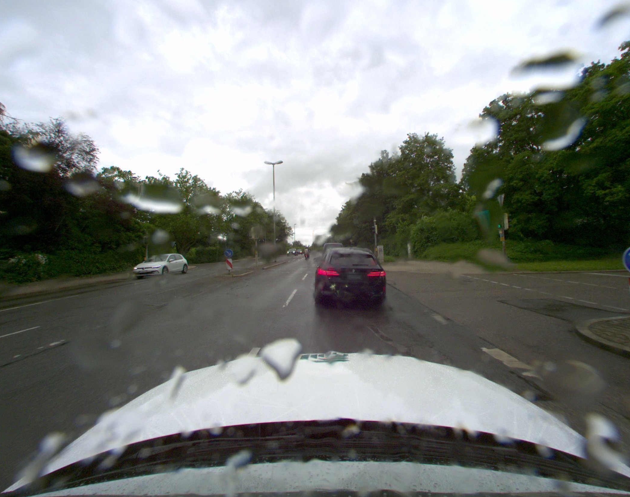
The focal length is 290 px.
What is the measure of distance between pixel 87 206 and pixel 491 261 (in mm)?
26457

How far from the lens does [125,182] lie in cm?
4878

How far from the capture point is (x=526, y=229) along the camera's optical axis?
23.2 m

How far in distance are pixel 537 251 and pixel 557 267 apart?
24.6 feet

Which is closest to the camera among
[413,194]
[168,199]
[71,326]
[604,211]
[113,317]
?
[71,326]

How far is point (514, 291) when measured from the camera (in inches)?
348

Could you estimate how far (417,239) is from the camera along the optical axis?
2547cm

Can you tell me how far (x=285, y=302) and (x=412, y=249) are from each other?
21144 mm

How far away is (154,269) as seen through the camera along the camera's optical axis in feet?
59.8

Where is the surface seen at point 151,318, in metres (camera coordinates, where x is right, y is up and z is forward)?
(-3.53, -1.50, 6.43)

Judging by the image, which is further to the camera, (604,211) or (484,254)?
(604,211)

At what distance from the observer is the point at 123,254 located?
21.1m

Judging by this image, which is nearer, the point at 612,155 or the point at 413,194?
the point at 612,155

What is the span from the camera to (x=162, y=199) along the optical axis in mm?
48171

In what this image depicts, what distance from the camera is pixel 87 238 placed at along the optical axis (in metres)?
17.9

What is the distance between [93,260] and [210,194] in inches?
1153

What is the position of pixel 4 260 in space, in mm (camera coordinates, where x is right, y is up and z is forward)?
(-14978, -571, 14395)

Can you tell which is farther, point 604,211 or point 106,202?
point 604,211

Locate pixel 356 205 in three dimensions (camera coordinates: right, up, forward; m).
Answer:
(6.68, 6.71, 45.55)

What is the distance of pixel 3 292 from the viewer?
1280 cm

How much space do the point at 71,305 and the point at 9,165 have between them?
10117 millimetres

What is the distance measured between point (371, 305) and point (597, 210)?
2848cm

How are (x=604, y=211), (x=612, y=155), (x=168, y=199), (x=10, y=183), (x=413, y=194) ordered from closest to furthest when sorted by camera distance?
(x=10, y=183), (x=612, y=155), (x=604, y=211), (x=413, y=194), (x=168, y=199)
